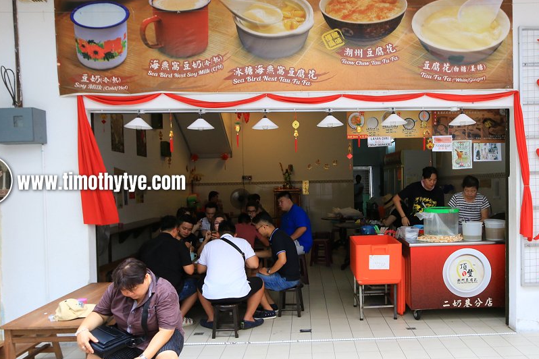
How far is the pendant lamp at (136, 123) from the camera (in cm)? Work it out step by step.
Opposite edges: (124, 126), (152, 127)
Physical span ≈ 31.2 cm
Span in the image = √((152 − 124)² + (127 − 126)²) = 28 px
Focal length ≈ 460 px
Distance = focal length × physical span / span in the image = 460 × 31.2 / 28 = 512.6 cm
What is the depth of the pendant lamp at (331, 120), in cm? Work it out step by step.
Opposite edges: (316, 125), (343, 125)
Physical span ≈ 29.0 cm
Span in the image = 343 − 316 = 27 px
Distance = focal length × physical span / span in the image = 460 × 29.0 / 27 = 494.1 cm
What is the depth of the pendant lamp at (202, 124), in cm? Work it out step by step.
Opposite edges: (188, 126), (214, 128)
Physical span ≈ 29.9 cm
Span in the image = √((214 − 188)² + (128 − 126)²) = 26 px
Distance = focal length × physical span / span in the image = 460 × 29.9 / 26 = 529.0 cm
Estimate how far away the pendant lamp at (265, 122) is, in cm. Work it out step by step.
Opposite edges: (252, 127), (278, 127)
Physical span ≈ 29.4 cm
Span in the image = 278 − 252 = 26 px
Distance = focal length × physical span / span in the image = 460 × 29.4 / 26 = 520.2 cm
